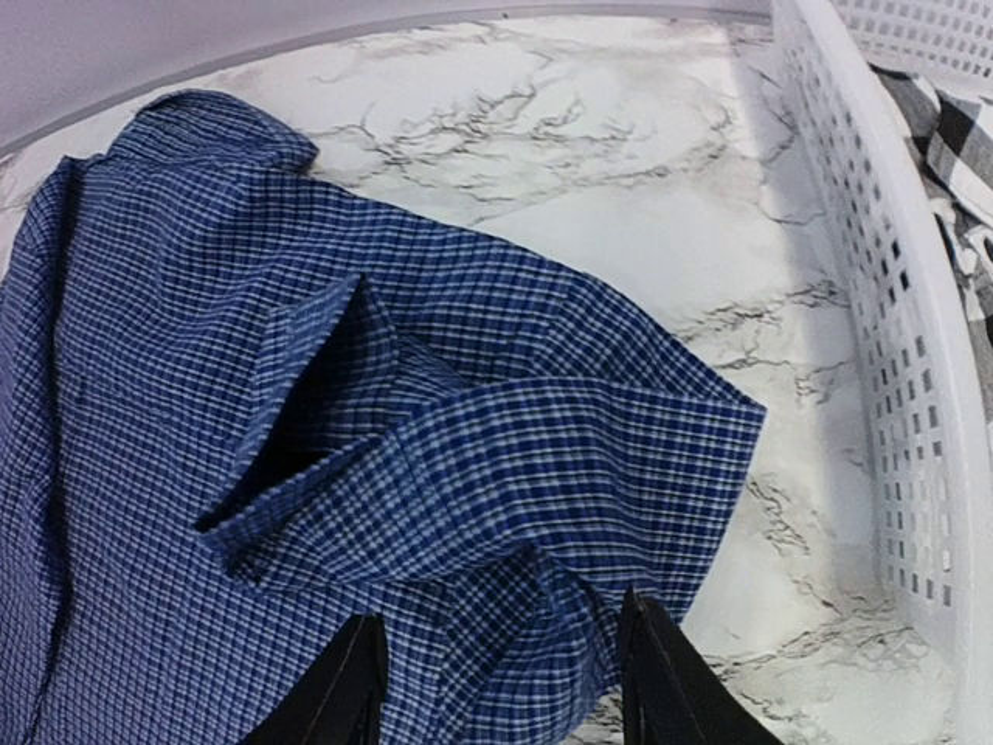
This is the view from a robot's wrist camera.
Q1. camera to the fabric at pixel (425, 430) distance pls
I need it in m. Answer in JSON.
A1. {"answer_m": 0.161}

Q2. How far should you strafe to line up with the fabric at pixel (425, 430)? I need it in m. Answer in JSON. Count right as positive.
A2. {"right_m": -0.018}

